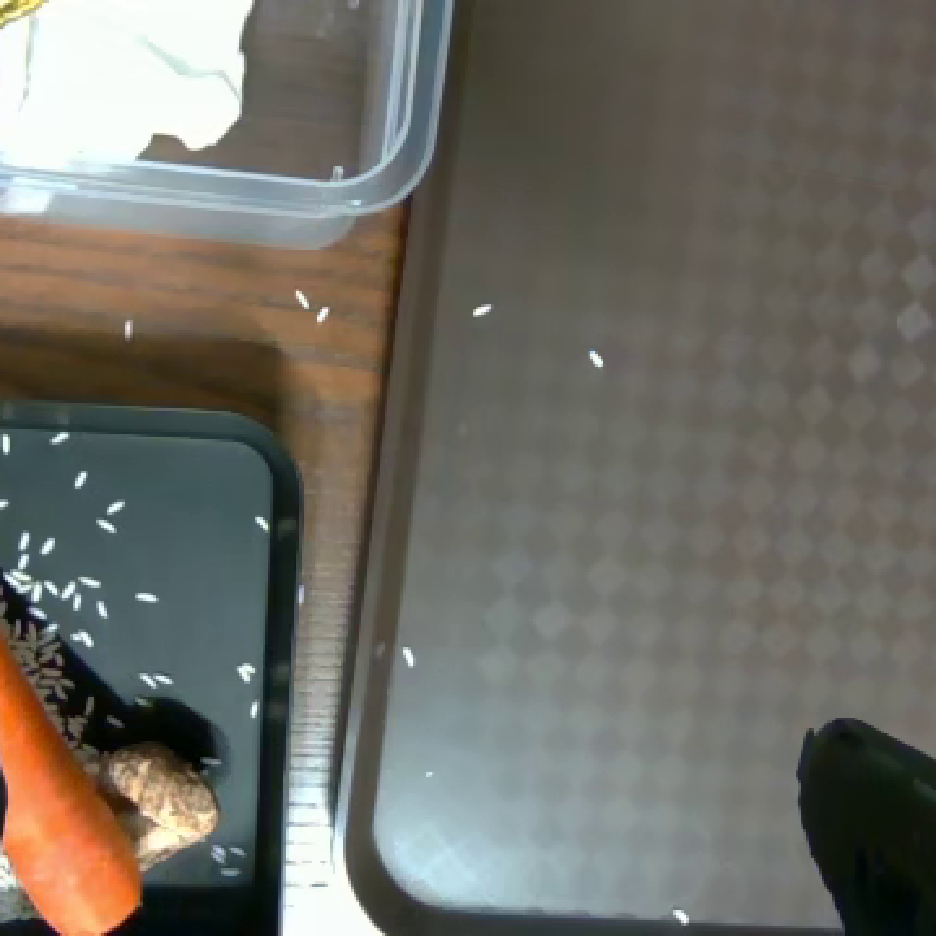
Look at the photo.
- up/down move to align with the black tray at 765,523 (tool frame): down by 8.4 cm
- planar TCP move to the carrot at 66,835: left by 9.7 cm; down by 13.0 cm
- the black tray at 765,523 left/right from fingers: right by 13.4 cm
